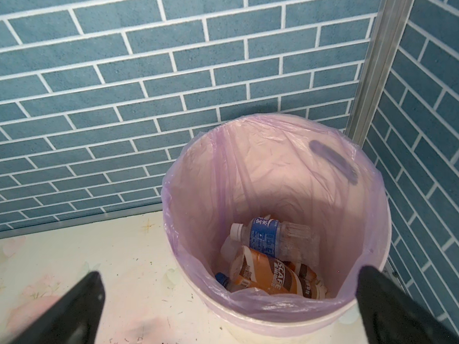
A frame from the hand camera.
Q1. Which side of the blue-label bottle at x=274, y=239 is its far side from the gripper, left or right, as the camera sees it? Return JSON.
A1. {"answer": "right"}

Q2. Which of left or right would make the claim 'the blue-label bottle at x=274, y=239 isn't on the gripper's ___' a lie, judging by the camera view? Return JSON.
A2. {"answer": "right"}

